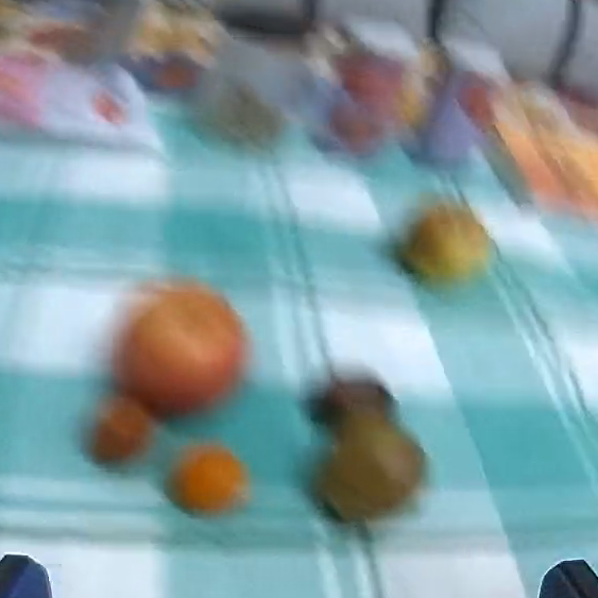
The yellow fruit at (445, 243) is fixed. To meet it, should the brownish small fruit at (121, 428) go farther from the camera or closer to the camera? Select one of those two.
1) farther
2) closer

1)

State whether the yellow fruit at (445, 243) lies to the right or left of the brownish small fruit at (121, 428) as seen in the image.
1) right
2) left

1)

Which horizontal direction in the frame leads the large orange-red fruit at (182, 344) to the green-brown fruit at (369, 472)?
1) right
2) left

1)

To land on the brownish small fruit at (121, 428), should the yellow fruit at (445, 243) move up or down on screen?
1) up
2) down

2)

Considering the gripper fingers open to 30 mm, is the green-brown fruit at (369, 472) narrow enough to fit between them?
1) Yes
2) No

2)

Compared with the large orange-red fruit at (182, 344), is the dark fruit at (352, 402) further right or left in the photo?
1) left
2) right

2)

Okay, so there's the large orange-red fruit at (182, 344). Is the yellow fruit at (445, 243) closer to the camera than that, or farther?
1) farther
2) closer

1)

